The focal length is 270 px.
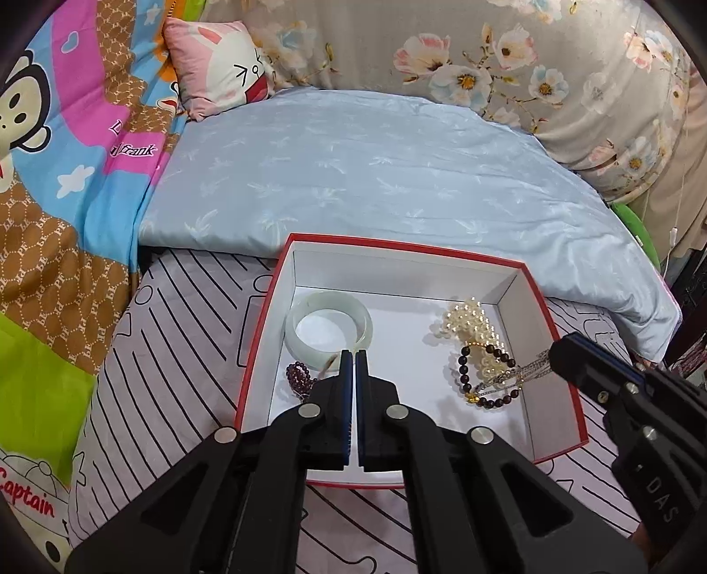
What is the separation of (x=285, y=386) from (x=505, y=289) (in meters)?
0.236

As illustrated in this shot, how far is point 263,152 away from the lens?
38.8 cm

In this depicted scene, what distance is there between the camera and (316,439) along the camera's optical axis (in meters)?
0.069

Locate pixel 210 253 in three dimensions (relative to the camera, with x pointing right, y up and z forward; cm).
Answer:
(-16.1, 3.8, 27.6)

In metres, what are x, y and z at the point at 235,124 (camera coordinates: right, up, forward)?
(-0.267, 0.367, 0.491)

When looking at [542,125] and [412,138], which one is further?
[542,125]

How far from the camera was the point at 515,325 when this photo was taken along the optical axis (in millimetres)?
240

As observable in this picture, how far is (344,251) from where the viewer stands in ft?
0.767

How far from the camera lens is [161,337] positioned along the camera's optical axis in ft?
0.666

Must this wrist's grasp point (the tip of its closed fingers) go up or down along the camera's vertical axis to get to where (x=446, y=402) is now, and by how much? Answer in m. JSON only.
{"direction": "down", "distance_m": 0.061}

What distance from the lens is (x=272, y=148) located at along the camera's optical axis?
15.75 inches

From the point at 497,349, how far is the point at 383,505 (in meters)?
0.155

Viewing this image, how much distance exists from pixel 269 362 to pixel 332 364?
5.0 cm

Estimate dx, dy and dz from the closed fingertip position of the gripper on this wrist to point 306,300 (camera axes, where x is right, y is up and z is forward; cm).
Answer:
(-4.1, 2.3, 10.5)

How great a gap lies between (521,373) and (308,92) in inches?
35.23

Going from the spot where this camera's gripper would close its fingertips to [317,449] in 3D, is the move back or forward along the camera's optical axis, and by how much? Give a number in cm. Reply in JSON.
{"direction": "back", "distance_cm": 6.5}

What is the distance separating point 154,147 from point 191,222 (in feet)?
0.704

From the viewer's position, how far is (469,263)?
0.237m

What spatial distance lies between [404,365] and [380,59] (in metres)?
0.935

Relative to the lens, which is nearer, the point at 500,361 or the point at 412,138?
the point at 500,361

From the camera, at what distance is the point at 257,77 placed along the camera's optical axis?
0.627 meters

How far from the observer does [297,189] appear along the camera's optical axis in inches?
12.50

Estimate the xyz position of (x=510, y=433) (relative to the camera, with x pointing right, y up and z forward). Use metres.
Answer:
(0.135, -0.126, 0.180)

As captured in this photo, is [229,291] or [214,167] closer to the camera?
[229,291]

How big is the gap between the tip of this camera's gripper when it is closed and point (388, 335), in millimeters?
114

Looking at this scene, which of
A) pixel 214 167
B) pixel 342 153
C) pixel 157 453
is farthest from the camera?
pixel 342 153

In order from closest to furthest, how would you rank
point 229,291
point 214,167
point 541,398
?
point 541,398, point 229,291, point 214,167
